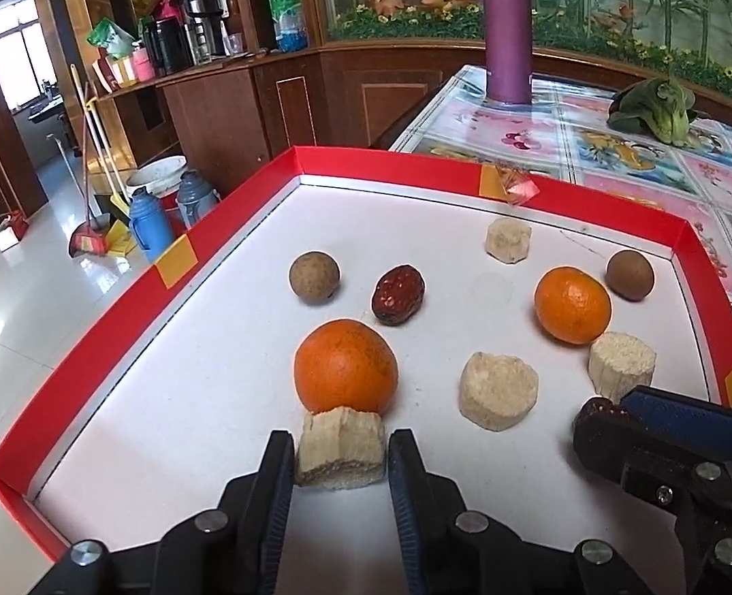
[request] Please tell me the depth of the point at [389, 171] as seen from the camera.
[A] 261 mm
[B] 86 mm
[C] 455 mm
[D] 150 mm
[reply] A
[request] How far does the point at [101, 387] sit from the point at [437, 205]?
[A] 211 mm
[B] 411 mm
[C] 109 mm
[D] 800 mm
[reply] A
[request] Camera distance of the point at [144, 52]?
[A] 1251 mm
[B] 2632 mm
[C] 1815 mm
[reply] A
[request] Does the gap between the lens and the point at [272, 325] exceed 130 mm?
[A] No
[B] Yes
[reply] B
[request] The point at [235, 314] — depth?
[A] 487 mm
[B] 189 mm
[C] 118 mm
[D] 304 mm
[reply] B
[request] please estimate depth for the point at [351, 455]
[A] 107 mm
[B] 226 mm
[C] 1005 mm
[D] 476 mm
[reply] A
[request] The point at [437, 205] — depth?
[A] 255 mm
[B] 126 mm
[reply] A
